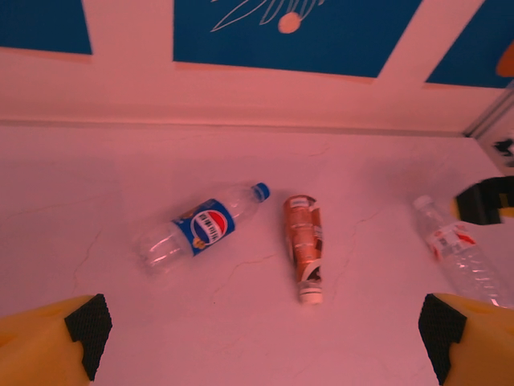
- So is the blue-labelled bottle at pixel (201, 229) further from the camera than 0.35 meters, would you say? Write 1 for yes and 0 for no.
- 1
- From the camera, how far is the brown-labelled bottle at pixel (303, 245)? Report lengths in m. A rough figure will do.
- 0.47 meters
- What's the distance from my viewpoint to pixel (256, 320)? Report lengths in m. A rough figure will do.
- 0.44 meters
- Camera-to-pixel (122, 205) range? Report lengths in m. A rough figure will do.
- 0.50 meters
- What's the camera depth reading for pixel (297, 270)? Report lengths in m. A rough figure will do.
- 0.47 meters
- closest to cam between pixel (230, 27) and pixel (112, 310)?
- pixel (112, 310)
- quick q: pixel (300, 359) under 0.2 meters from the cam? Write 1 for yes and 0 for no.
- 0
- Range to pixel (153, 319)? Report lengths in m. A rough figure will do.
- 0.41 meters
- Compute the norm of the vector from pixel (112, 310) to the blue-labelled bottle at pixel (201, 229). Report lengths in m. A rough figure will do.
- 0.15 meters
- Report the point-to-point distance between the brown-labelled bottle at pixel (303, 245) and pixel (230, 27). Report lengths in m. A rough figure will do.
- 0.37 meters
